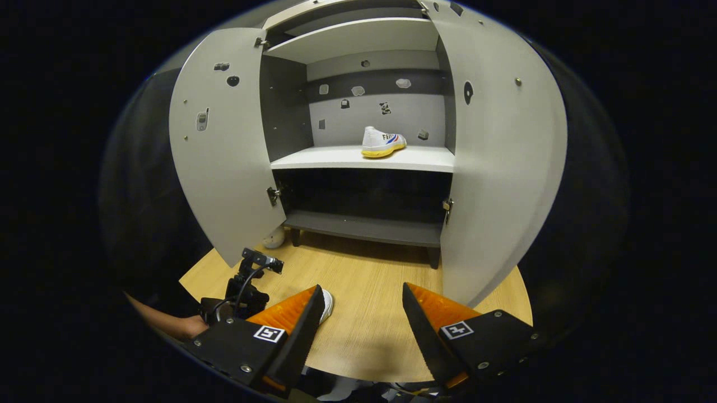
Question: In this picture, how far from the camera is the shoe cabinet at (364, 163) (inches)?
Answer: 14.2 in

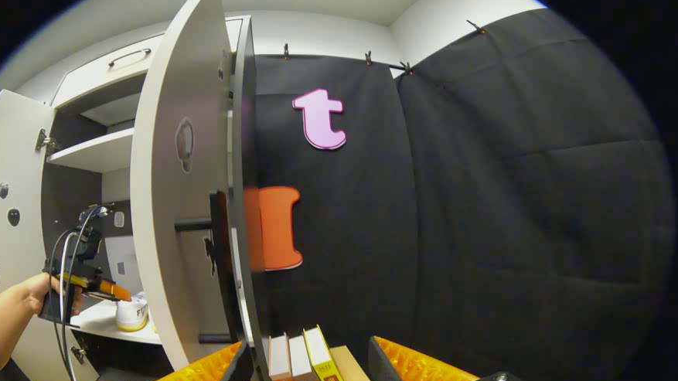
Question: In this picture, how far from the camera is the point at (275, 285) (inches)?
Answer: 25.2 in

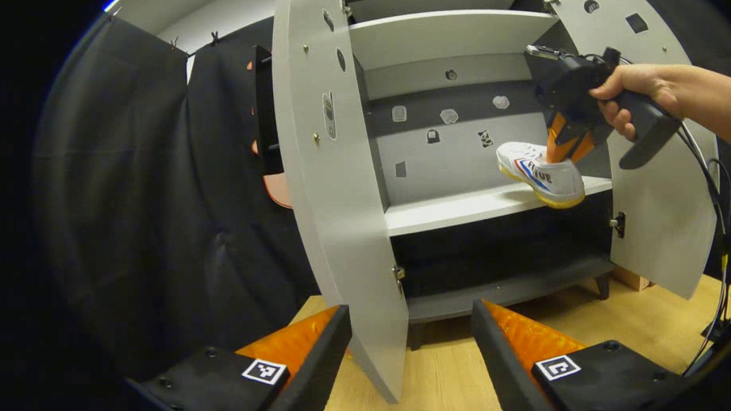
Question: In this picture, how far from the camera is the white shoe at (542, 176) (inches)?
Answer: 12.8 in

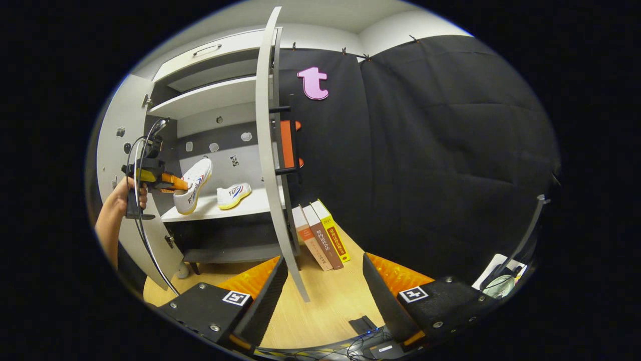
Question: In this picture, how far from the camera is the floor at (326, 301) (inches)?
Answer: 15.8 in

